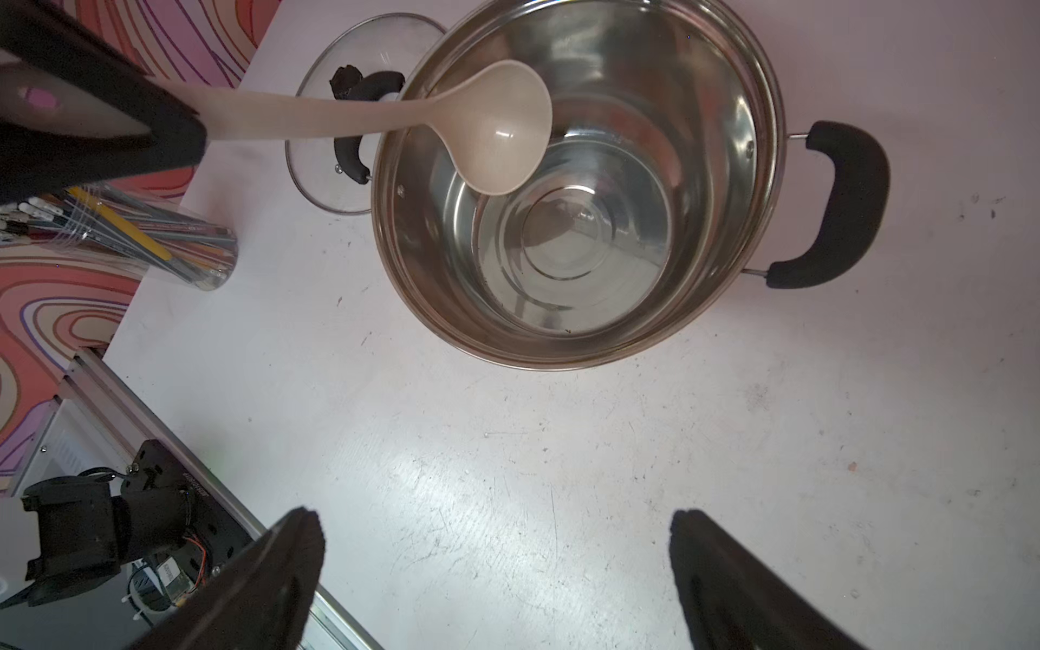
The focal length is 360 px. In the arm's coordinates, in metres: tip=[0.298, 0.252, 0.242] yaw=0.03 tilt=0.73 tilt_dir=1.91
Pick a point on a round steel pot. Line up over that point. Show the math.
Round steel pot: pixel (554, 276)
Where the gripper would land: (575, 449)
Offset right in the image ≈ -0.015 m
Offset up in the image ≈ 0.148 m
Image right, in the arm's axes = (cos(yaw), sin(yaw)) = (cos(0.03), sin(0.03)) = (1.000, 0.030)
Image up, in the arm's axes = (-sin(yaw), cos(yaw)) = (-0.030, 1.000)
Move = offset right × image right + offset up × image up = -0.015 × (1.000, 0.030) + 0.148 × (-0.030, 1.000) = (-0.019, 0.148) m
Goal = tip + move = (0.298, 0.252) + (-0.019, 0.148) = (0.279, 0.400) m
Length of the move = √((-0.019)² + 0.148²) = 0.149 m
Lined up to begin with (within 0.02 m)? 0.149 ≥ 0.02, so no
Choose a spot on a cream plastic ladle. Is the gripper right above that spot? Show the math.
Cream plastic ladle: pixel (489, 118)
Where the gripper would land: (575, 449)
Offset right in the image ≈ -0.050 m
Offset up in the image ≈ 0.239 m
Image right, in the arm's axes = (cos(yaw), sin(yaw)) = (cos(0.03), sin(0.03)) = (1.000, 0.030)
Image up, in the arm's axes = (-sin(yaw), cos(yaw)) = (-0.030, 1.000)
Move = offset right × image right + offset up × image up = -0.050 × (1.000, 0.030) + 0.239 × (-0.030, 1.000) = (-0.057, 0.237) m
Goal = tip + move = (0.298, 0.252) + (-0.057, 0.237) = (0.241, 0.489) m
Length of the move = √((-0.057)² + 0.237²) = 0.244 m
Lined up (within 0.02 m)? 0.244 ≥ 0.02, so no
